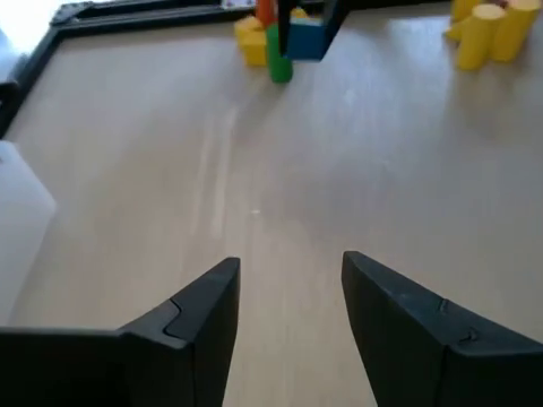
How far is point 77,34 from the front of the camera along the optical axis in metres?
0.575

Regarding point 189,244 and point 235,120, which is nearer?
point 189,244

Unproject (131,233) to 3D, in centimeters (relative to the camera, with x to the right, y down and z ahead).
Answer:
(-14.1, 3.0, 35.8)

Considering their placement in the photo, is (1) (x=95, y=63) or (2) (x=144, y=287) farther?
(1) (x=95, y=63)

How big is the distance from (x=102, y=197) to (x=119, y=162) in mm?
50

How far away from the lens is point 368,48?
483 millimetres

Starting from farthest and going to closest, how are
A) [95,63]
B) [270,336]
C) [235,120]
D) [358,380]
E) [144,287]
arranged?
[95,63] → [235,120] → [144,287] → [270,336] → [358,380]

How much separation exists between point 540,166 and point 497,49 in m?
0.159

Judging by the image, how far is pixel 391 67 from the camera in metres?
0.459

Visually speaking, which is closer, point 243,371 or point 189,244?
point 243,371

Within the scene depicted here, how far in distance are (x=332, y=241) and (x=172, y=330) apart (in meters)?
0.286

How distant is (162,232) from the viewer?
35.6 cm

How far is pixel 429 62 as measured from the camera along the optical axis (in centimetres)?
45.6

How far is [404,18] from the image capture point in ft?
1.673

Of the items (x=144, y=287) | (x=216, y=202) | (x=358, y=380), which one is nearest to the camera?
(x=358, y=380)

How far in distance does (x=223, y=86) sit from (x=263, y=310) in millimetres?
297

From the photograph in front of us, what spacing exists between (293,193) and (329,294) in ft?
0.352

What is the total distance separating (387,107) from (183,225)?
0.853 ft

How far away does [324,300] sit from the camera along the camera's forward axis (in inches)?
12.04

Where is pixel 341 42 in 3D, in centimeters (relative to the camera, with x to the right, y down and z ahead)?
(9.2, -21.5, 49.6)

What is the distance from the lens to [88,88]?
19.60 inches

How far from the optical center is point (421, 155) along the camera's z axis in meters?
0.381

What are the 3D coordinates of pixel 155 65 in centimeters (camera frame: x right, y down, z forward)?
(-16.6, -19.8, 51.2)
